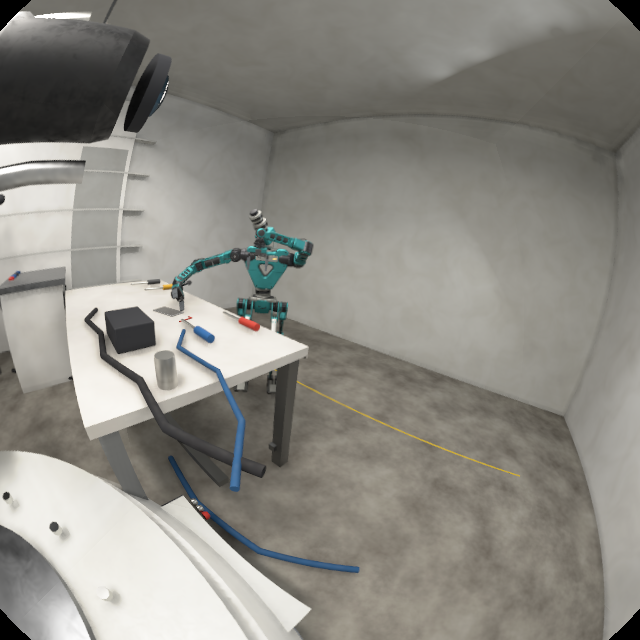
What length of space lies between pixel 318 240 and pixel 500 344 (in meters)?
2.752

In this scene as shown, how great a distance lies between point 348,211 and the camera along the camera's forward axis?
10.668 ft

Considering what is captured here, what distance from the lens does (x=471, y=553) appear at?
776 mm

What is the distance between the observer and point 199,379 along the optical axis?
0.778 meters

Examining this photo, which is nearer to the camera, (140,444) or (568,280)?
(140,444)

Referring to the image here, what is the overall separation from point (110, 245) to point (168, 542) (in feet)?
10.294

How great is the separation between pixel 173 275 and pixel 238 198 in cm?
159.7

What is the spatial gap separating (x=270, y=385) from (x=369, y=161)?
295.7 centimetres

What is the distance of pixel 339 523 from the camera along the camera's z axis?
102.0 centimetres

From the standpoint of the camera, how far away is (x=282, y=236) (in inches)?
56.29

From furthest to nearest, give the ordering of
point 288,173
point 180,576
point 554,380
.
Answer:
point 288,173
point 554,380
point 180,576

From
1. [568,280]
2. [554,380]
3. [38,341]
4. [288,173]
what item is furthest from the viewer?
[288,173]

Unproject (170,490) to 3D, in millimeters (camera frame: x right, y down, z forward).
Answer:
(-785, 895, 999)

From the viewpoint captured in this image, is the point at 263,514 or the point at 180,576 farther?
the point at 263,514

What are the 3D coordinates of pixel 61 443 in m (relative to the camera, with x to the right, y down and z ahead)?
(-1.652, 0.789, 0.926)

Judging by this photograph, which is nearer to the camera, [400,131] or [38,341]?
[38,341]

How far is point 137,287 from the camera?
5.804ft

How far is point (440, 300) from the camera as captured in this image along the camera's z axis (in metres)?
2.772

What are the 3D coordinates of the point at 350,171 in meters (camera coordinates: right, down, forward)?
(0.414, -2.015, 3.116)

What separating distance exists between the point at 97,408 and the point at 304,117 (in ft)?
13.670

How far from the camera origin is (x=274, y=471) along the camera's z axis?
131.3 cm

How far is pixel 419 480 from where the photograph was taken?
1327 mm

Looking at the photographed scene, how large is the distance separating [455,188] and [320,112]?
214.4 centimetres
